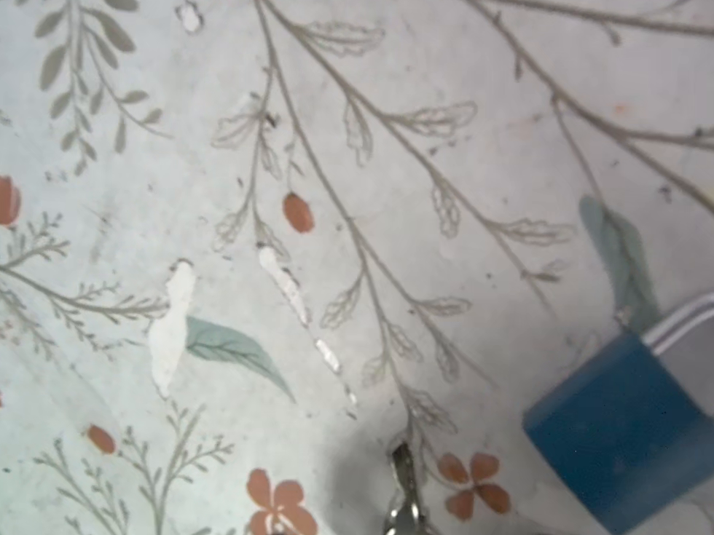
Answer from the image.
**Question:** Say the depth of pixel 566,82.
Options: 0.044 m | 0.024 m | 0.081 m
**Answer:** 0.081 m

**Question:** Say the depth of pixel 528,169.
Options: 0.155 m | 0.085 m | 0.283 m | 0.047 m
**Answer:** 0.085 m

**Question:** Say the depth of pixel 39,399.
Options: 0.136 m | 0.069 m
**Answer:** 0.136 m

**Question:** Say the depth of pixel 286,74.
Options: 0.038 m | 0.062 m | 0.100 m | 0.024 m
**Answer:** 0.100 m

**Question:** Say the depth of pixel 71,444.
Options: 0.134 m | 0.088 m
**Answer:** 0.134 m

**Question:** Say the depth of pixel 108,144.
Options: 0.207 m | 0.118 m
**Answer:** 0.118 m

